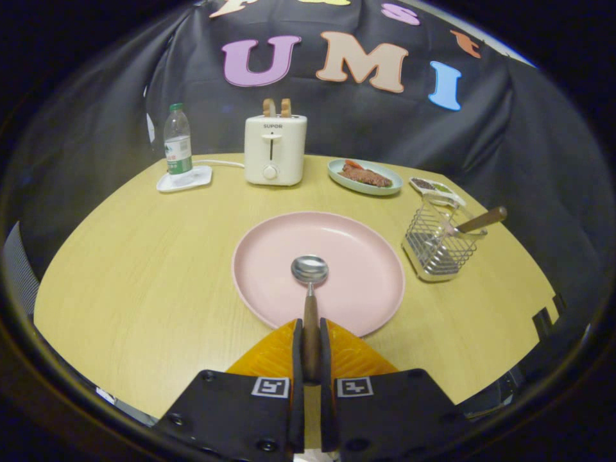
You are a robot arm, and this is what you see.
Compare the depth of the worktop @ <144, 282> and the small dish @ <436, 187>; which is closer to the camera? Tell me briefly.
Should be the worktop.

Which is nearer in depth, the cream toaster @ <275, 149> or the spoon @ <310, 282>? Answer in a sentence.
The spoon is the nearer one.

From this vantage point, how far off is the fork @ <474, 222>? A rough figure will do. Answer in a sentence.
That's 17 centimeters.

